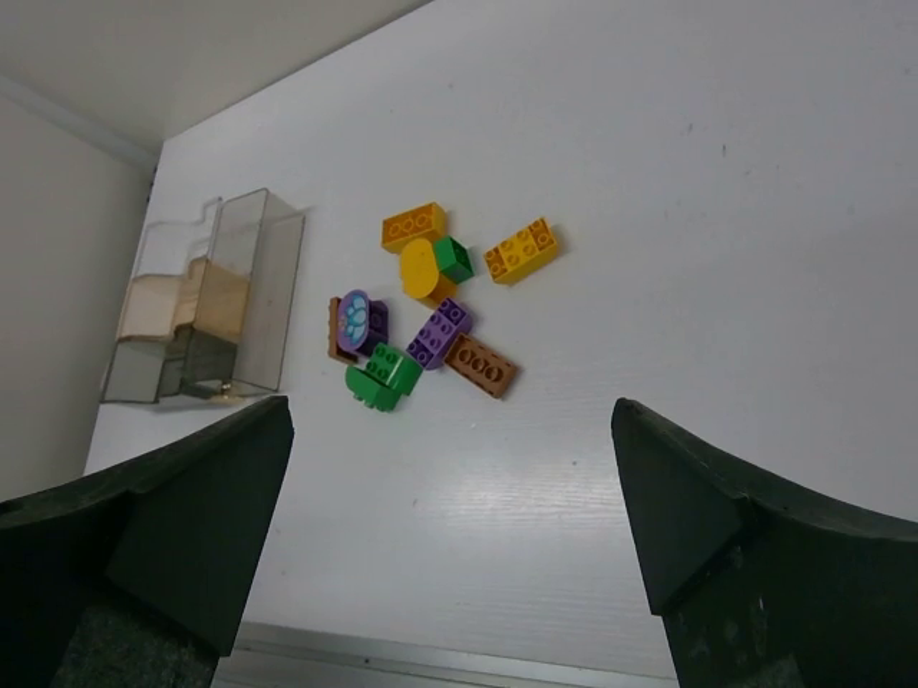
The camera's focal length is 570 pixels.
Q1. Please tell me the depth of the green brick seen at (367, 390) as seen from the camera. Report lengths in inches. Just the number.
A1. 19.8

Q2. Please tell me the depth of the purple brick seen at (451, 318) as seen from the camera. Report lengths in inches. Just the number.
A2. 19.5

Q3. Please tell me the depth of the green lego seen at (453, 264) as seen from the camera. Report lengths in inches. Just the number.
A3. 19.5

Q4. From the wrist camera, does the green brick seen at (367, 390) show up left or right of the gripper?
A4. left

